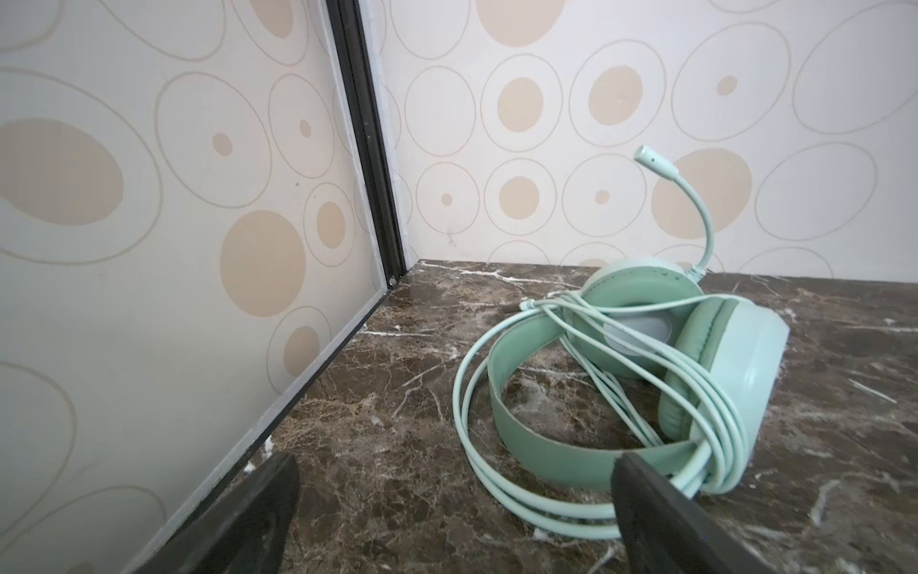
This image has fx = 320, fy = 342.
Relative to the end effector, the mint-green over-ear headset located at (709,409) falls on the right.
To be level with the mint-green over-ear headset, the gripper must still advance 62 millimetres.
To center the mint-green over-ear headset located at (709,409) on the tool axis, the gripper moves 137 millimetres right and 43 millimetres down.
